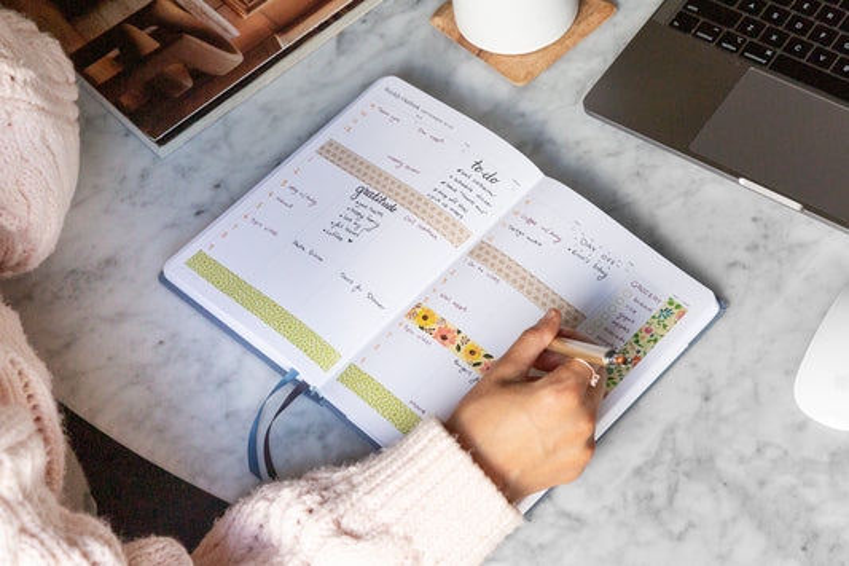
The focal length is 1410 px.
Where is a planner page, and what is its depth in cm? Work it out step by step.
Position in the image: (516, 300)
Endpoints: (322, 389), (672, 265)
Size in the image = sqrt((672 - 322)^2 + (389 - 265)^2) = 371 px
Actual size: about 24.7 cm
Depth = focal length * actual size / size in the image = 1410 * 24.7 / 371 = 93.9 cm
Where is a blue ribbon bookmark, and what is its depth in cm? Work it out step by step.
Position in the image: (266, 423)
Endpoints: (254, 474), (290, 370)
Size in the image = sqrt((290 - 254)^2 + (474 - 370)^2) = 110 px
Actual size: about 7.3 cm
Depth = focal length * actual size / size in the image = 1410 * 7.3 / 110 = 93.6 cm
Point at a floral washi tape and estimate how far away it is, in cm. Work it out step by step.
Position in the image: (645, 338)
Endpoints: (607, 388), (679, 303)
Size in the image = sqrt((679 - 607)^2 + (388 - 303)^2) = 111 px
Actual size: about 7.2 cm
Depth = focal length * actual size / size in the image = 1410 * 7.2 / 111 = 91.5 cm
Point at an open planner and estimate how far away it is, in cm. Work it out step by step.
Position in the image: (426, 268)
Endpoints: (182, 249), (717, 302)
Size in the image = sqrt((717 - 182)^2 + (302 - 249)^2) = 538 px
Actual size: about 36.6 cm
Depth = focal length * actual size / size in the image = 1410 * 36.6 / 538 = 95.9 cm
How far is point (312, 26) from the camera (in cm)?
107.8
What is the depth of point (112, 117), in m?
1.082
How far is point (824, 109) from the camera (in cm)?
96.9
